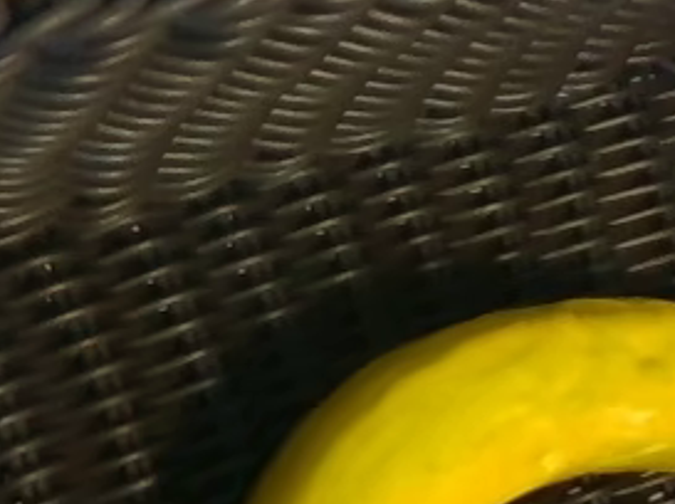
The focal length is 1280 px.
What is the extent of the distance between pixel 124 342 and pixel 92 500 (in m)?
0.035

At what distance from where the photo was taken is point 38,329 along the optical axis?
27.5 centimetres

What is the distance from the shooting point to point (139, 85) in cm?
25.5

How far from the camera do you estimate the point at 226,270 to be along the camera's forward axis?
0.957 ft

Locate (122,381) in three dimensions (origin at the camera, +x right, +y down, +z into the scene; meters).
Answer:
(-0.047, 0.029, 0.282)

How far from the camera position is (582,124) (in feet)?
1.092

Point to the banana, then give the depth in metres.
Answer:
(510, 443), 0.271 metres

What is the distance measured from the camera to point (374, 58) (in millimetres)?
284

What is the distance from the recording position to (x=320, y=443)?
26.5 cm

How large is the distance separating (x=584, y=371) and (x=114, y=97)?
0.117 m

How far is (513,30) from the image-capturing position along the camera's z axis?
29.9 centimetres

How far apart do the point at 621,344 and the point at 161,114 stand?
0.373 feet

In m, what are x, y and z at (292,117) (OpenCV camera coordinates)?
(-0.010, -0.030, 0.287)

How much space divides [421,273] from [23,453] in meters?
0.102

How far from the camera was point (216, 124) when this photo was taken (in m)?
0.276
